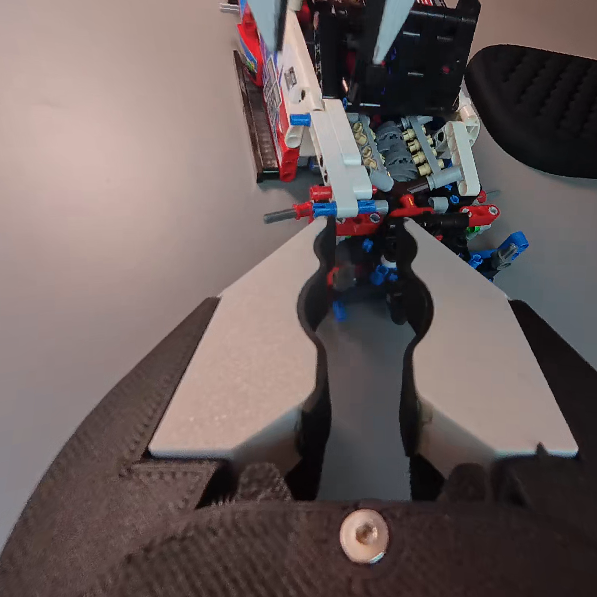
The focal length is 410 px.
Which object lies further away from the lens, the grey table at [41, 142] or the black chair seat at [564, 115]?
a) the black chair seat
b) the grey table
a
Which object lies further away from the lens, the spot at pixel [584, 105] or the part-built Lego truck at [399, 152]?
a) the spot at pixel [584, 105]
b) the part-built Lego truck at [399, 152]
a
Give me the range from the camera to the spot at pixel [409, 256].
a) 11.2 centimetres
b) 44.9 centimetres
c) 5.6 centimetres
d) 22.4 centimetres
a
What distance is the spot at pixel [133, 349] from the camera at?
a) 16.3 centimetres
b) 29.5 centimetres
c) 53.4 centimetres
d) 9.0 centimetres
a
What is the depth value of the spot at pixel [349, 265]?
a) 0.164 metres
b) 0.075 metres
a
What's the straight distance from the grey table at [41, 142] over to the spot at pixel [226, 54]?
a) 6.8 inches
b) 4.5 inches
b
